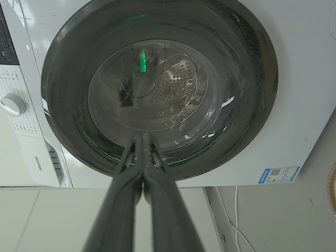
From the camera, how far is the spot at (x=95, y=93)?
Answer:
Close to 44.7 centimeters.
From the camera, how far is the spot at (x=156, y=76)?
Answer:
Close to 48.3 centimeters.
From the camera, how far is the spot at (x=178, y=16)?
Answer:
Close to 36.3 centimeters.
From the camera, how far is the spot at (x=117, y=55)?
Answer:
Close to 40.4 centimeters.
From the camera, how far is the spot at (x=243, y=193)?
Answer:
Close to 116.9 centimeters.
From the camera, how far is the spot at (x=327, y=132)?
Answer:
Close to 65.1 centimeters.
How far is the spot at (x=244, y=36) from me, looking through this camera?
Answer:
40.1 centimeters, roughly.
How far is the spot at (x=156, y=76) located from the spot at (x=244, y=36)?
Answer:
Approximately 18.7 centimeters.
